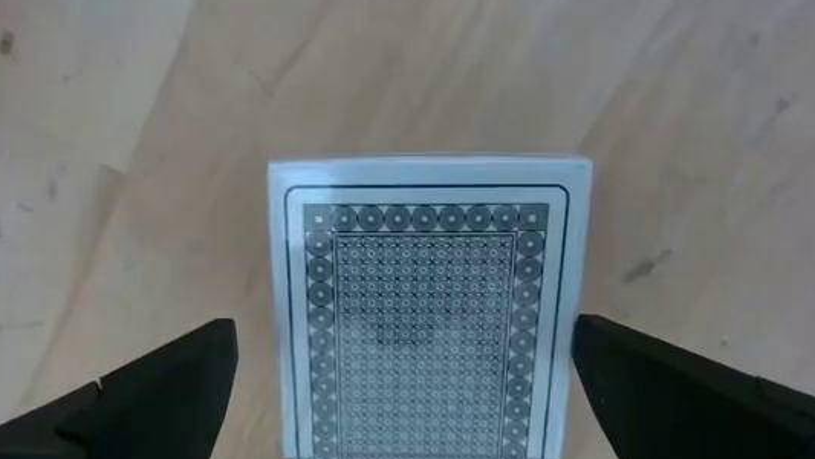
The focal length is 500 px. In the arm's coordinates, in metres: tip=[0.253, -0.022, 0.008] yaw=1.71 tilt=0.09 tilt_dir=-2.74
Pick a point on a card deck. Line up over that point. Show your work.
Card deck: pixel (431, 331)
Spot straight below the gripper: (401, 331)
Offset right in the picture ≈ 0.006 m
Offset up in the picture ≈ 0.000 m
Picture right, in the arm's axes = (cos(yaw), sin(yaw)) = (cos(1.71), sin(1.71)) = (-0.139, 0.990)
Picture up, in the arm's axes = (-sin(yaw), cos(yaw)) = (-0.990, -0.139)
Move = offset right · picture right + offset up · picture up = 0.006 · (-0.139, 0.990) + 0.000 · (-0.990, -0.139) = (-0.001, 0.006) m
Goal = tip + move = (0.253, -0.022) + (-0.001, 0.006) = (0.252, -0.016) m
Distance to move = √((-0.001)² + 0.006²) = 0.006 m
Lined up already (within 0.02 m)? 0.006 < 0.02, so yes
